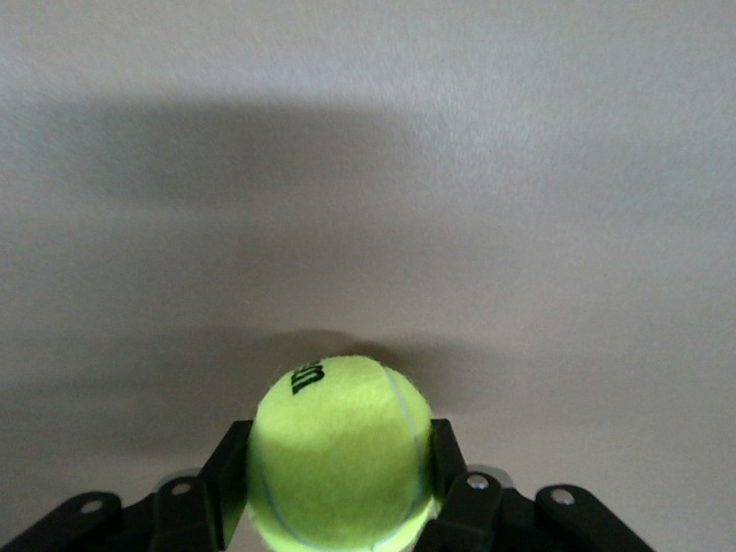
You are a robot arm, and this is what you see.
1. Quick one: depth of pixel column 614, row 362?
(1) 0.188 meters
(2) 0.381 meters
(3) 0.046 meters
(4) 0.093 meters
1
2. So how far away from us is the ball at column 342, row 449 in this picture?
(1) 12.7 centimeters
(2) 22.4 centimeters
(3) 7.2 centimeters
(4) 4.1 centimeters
1
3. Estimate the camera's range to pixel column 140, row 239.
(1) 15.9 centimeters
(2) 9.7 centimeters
1
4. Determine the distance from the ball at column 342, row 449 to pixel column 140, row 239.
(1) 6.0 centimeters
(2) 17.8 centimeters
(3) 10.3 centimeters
3
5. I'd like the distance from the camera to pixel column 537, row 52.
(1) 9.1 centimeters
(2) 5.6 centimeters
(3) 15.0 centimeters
3
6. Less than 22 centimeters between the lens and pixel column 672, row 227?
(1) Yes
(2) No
1
